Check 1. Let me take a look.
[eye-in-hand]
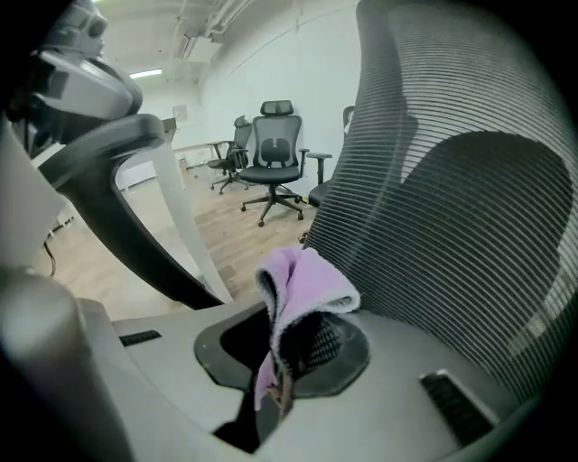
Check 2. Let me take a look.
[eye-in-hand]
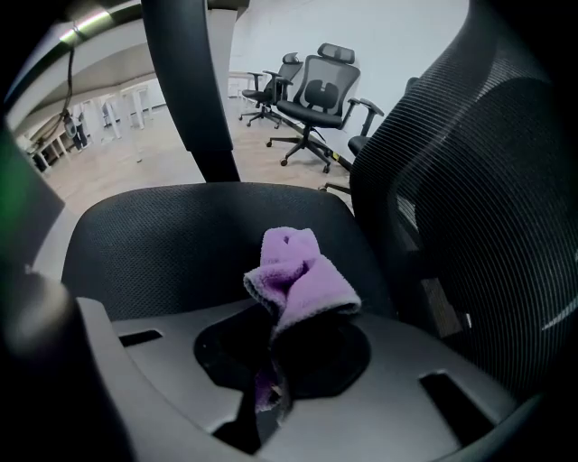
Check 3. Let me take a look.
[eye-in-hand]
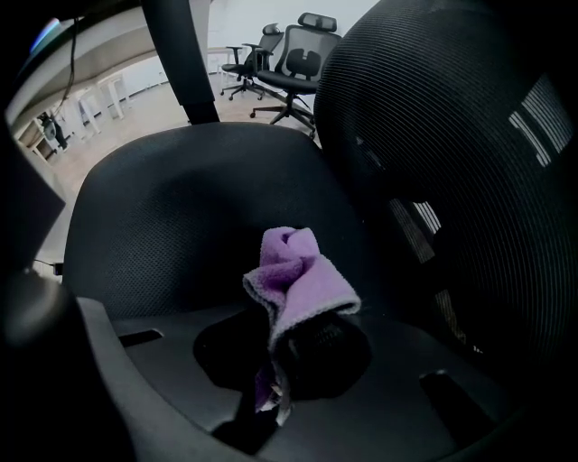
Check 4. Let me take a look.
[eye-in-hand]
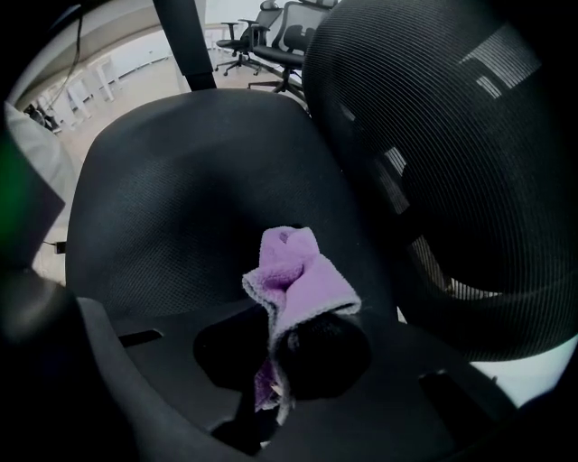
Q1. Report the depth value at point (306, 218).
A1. ~14.3 cm.

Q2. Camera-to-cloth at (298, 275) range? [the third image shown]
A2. ~9.8 cm.

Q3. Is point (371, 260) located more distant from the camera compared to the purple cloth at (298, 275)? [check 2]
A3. Yes.

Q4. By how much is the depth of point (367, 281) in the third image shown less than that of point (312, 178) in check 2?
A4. 93.0 cm.

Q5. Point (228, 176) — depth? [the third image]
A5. ~13.3 cm.

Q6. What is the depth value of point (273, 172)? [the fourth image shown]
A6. ~14.8 cm.

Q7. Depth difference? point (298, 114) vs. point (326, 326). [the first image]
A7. ~108.9 cm.

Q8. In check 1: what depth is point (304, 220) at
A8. ~131.9 cm.

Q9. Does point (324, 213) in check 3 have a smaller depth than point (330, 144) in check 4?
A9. Yes.

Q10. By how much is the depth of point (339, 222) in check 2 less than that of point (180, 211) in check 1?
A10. 12.2 cm.

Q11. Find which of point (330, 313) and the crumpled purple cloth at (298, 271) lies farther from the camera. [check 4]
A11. The crumpled purple cloth at (298, 271).

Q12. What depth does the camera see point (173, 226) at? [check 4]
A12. ~10.0 cm.

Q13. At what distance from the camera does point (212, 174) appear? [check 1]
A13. ~268.0 cm.

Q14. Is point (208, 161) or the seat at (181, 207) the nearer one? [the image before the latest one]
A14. The seat at (181, 207).

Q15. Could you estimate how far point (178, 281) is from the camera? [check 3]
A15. ~8.5 cm.

